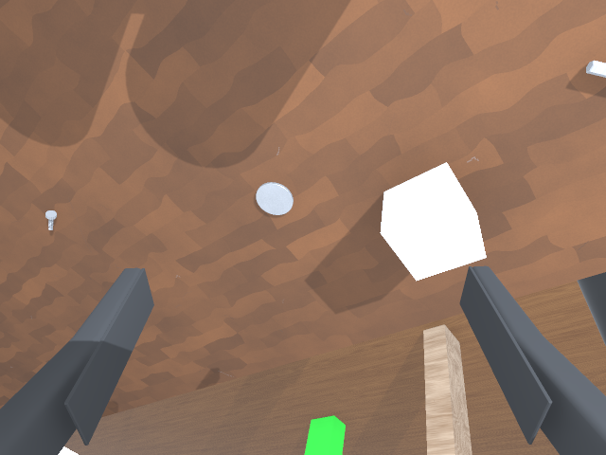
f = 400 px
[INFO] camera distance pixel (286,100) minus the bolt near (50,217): -88 mm
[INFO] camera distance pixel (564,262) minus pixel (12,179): -53 mm
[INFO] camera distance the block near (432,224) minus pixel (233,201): -67 mm
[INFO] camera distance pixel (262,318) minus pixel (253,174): 89 mm
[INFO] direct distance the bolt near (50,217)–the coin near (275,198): 178 mm
